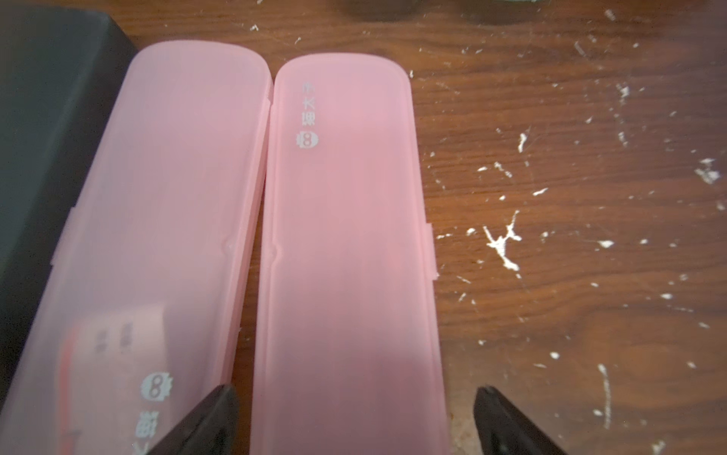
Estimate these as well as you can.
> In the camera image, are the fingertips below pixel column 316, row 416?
No.
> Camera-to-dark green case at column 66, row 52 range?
Roughly 0.123 m from the viewpoint.
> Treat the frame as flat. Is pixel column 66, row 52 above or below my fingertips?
In the frame, pixel column 66, row 52 is above the fingertips.
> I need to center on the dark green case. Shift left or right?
Should be left.
